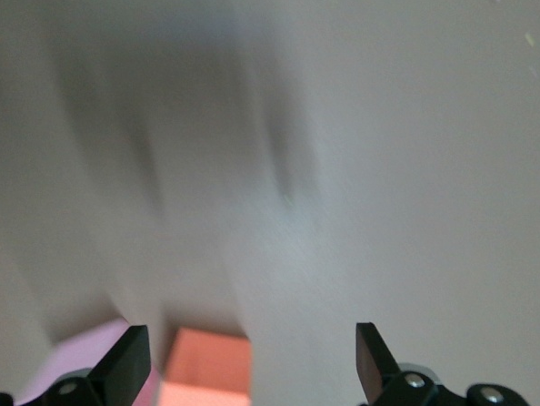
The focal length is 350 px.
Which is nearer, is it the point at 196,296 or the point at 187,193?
the point at 187,193

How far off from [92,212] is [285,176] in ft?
0.471

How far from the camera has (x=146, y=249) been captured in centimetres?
26.9

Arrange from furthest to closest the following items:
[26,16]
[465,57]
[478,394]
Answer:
[465,57]
[26,16]
[478,394]

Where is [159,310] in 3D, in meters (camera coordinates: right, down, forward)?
(-0.088, 0.086, 0.283)

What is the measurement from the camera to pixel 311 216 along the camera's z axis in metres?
0.269

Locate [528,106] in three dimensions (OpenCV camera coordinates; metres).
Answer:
(0.193, -0.072, 0.256)

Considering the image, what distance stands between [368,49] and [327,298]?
0.191 metres

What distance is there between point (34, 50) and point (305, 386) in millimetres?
330

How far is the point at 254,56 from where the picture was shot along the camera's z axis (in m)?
0.238

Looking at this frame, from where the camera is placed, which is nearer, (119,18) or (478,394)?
(478,394)

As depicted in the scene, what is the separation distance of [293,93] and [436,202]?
5.52 inches

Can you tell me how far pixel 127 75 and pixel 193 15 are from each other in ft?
0.194

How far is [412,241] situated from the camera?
11.01 inches

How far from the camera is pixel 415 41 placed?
0.789ft

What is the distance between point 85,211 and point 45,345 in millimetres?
120

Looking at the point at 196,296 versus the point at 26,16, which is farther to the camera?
the point at 196,296

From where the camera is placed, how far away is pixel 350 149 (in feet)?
0.846

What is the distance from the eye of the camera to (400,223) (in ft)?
0.902

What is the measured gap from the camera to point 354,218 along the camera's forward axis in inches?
10.70

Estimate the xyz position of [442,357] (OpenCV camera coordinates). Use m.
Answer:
(0.154, 0.138, 0.310)

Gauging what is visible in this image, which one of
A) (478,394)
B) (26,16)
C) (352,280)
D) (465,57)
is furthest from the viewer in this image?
(352,280)

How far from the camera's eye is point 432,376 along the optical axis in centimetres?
31.3
